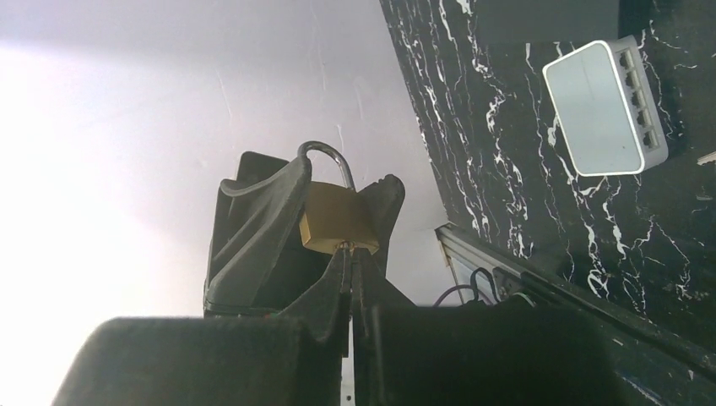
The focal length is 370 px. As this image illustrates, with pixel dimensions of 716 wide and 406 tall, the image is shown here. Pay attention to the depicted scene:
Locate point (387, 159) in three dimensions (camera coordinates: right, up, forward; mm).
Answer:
(60, 100, 778)

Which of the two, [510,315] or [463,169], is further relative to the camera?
[463,169]

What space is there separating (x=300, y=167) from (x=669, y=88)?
0.871ft

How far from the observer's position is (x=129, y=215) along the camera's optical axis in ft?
2.264

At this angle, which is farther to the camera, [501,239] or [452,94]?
[501,239]

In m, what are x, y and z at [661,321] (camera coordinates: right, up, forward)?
(0.279, -0.106, 0.333)

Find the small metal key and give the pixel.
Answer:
[344,246]

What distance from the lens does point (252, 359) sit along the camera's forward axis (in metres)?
0.031

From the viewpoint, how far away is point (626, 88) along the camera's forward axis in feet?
0.847

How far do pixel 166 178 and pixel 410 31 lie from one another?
20.18 inches

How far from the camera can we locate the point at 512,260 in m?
0.560

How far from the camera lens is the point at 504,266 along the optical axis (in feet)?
1.940

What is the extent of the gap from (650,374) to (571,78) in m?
0.316

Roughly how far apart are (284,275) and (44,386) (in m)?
0.836

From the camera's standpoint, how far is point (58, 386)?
721mm

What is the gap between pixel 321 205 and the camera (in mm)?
157

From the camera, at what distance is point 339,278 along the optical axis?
10.5 centimetres

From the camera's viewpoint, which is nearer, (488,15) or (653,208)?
(653,208)
